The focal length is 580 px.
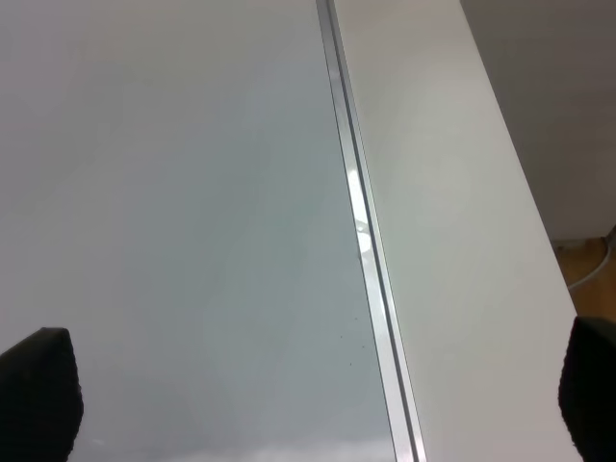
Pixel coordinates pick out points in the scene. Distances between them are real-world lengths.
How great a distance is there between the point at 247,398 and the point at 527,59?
0.801 m

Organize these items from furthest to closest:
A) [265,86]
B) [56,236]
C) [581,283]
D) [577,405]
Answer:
[581,283]
[265,86]
[56,236]
[577,405]

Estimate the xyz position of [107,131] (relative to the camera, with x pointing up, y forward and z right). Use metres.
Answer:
(0.080, 0.472, -0.162)

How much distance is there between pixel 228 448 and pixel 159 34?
0.385 metres

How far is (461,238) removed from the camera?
0.440 metres

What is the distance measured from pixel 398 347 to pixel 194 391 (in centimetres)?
13.2

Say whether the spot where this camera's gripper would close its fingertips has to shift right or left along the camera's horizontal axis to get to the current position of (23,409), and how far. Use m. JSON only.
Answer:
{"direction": "left", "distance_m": 0.049}

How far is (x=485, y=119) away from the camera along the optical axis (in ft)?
1.709

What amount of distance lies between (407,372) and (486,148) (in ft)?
0.729

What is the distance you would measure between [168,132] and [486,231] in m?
0.262

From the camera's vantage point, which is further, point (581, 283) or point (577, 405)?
point (581, 283)

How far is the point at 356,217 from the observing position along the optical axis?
0.443 metres

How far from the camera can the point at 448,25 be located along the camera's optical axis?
23.78 inches

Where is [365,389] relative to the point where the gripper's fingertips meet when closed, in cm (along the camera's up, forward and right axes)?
(-6.7, 24.2, 3.1)

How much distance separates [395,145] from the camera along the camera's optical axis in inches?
19.35

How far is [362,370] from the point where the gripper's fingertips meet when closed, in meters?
0.258

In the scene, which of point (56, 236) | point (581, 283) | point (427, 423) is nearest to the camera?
point (427, 423)

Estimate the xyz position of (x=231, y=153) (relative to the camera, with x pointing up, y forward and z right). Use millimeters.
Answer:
(63, 469, -63)

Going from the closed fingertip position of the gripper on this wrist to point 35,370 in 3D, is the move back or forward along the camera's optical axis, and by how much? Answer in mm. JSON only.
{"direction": "back", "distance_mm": 20}

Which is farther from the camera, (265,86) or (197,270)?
(265,86)

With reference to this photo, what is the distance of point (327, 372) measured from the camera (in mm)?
367

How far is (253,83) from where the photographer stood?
0.519m

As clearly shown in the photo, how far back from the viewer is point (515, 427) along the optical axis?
0.356 metres

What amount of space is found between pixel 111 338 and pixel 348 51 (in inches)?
13.67

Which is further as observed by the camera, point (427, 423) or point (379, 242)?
point (379, 242)

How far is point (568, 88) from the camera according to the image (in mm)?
1009

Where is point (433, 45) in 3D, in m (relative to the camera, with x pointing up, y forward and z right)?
(0.183, 0.581, 0.121)
